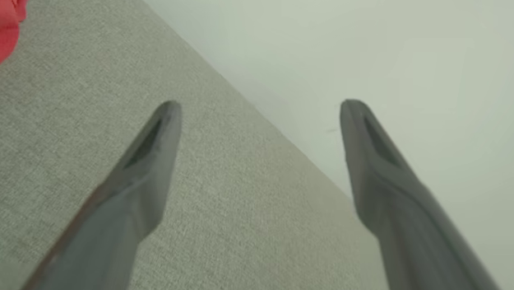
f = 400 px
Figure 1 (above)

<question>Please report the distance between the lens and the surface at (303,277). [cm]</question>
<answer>Roughly 35.2 centimeters.</answer>
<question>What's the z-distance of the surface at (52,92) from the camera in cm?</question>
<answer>Roughly 25.6 centimeters.</answer>
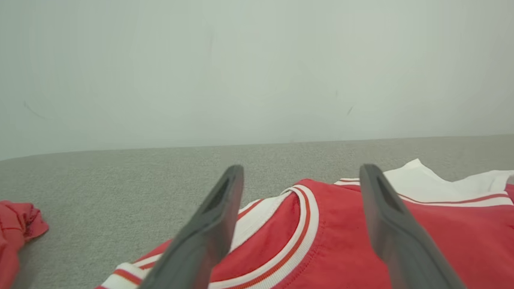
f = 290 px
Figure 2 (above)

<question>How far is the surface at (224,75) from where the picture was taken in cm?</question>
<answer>Roughly 56.6 centimeters.</answer>
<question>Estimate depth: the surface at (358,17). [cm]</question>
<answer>Roughly 53.4 centimeters.</answer>
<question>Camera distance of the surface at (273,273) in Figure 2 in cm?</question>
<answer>Roughly 19.2 centimeters.</answer>
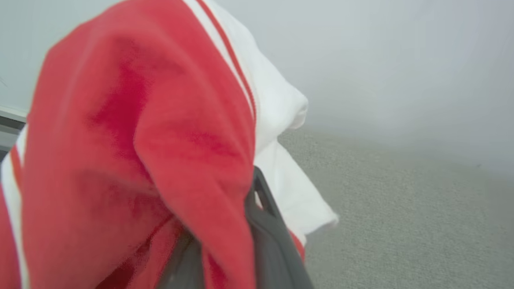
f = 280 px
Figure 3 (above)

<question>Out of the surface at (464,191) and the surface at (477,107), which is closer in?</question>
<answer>The surface at (464,191).</answer>
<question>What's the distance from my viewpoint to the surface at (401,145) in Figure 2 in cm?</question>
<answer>Roughly 43.6 centimeters.</answer>
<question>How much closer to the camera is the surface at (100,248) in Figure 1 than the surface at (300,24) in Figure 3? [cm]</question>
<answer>34.4 centimeters.</answer>
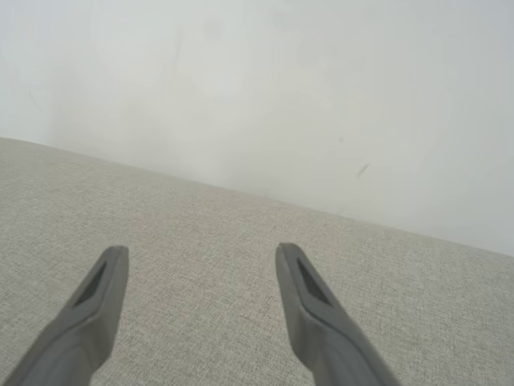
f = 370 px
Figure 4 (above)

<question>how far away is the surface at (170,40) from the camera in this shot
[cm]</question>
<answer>Roughly 53.5 centimeters.</answer>
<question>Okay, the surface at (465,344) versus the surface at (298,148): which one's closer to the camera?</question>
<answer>The surface at (465,344).</answer>
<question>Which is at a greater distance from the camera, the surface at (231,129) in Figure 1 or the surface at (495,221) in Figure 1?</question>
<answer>The surface at (495,221) in Figure 1.</answer>
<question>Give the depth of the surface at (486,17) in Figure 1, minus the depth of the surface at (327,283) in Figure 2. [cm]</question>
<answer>37.6 centimeters.</answer>
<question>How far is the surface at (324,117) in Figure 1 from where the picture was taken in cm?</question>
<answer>Roughly 67.2 centimeters.</answer>
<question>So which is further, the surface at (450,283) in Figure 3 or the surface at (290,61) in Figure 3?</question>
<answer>The surface at (290,61) in Figure 3.</answer>
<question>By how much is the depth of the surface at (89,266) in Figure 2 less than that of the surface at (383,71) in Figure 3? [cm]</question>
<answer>19.7 centimeters.</answer>
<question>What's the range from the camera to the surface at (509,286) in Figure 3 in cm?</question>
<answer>Roughly 27.2 centimeters.</answer>
